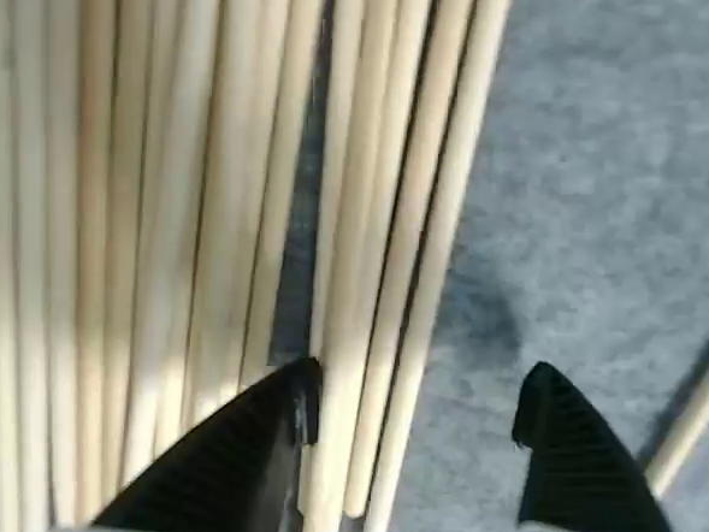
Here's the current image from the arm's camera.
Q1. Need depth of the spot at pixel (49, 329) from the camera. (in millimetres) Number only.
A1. 121

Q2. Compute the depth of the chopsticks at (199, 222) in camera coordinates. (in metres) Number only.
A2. 0.115

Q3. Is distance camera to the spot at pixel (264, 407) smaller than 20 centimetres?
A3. Yes

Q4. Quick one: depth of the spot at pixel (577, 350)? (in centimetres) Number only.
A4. 12.6

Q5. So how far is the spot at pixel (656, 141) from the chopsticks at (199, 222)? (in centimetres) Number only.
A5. 9.6

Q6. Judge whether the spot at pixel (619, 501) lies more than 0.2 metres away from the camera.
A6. No

